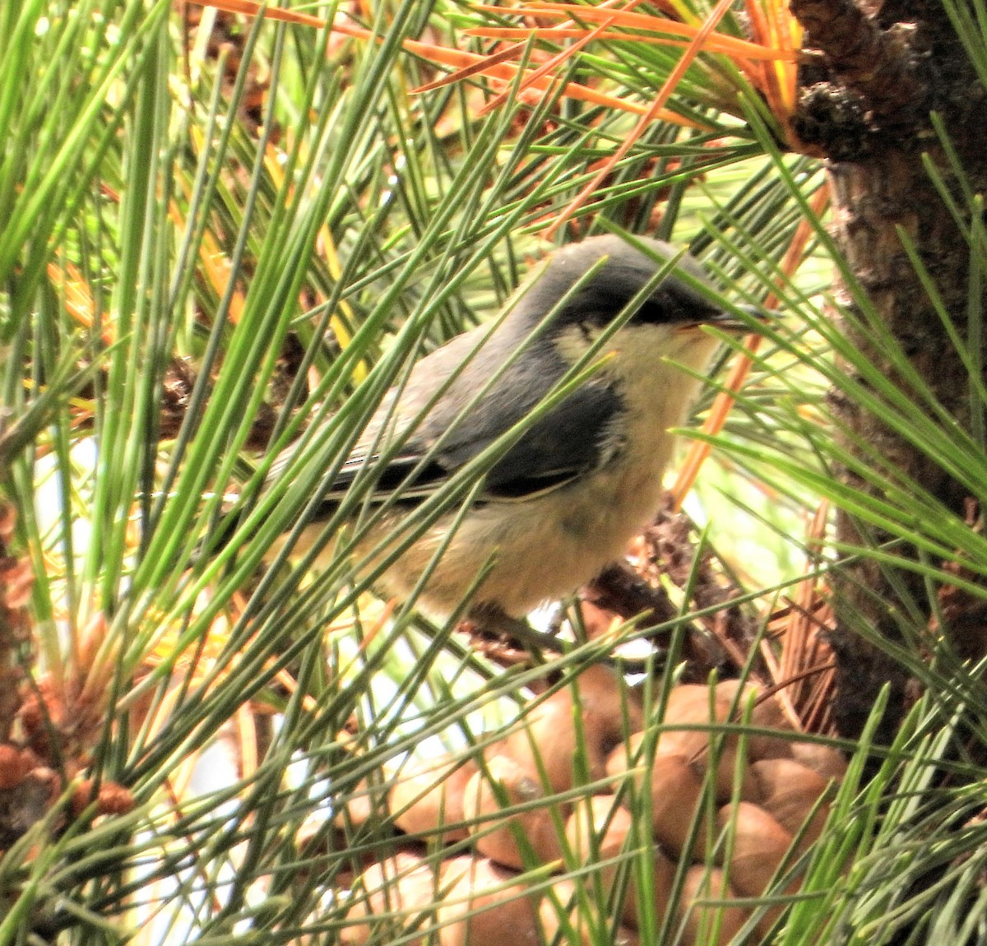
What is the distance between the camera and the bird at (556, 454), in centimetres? 29.5 cm
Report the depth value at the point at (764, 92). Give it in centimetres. 20.1 cm
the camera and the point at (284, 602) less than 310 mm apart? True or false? True
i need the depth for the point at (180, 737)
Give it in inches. 6.7 in
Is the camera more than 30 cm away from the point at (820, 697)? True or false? False
